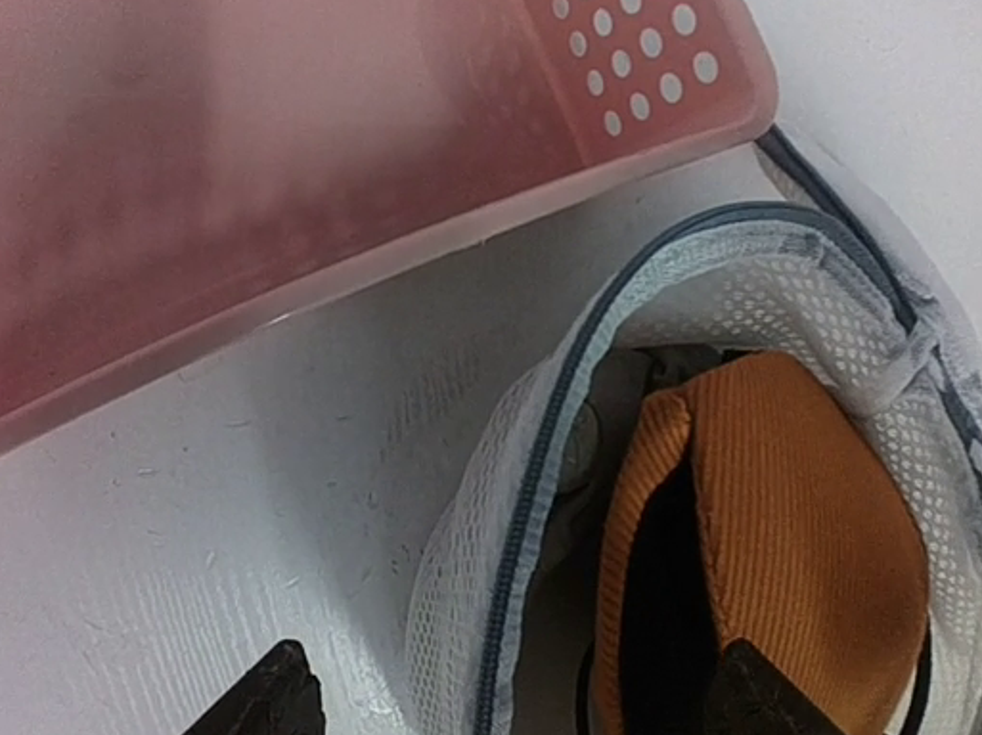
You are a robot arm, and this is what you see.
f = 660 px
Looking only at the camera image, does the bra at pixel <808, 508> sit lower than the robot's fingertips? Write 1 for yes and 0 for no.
0
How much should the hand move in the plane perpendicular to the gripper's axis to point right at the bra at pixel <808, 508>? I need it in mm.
right by 58 millimeters / up by 7 millimeters
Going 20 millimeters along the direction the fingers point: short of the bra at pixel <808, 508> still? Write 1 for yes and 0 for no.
1
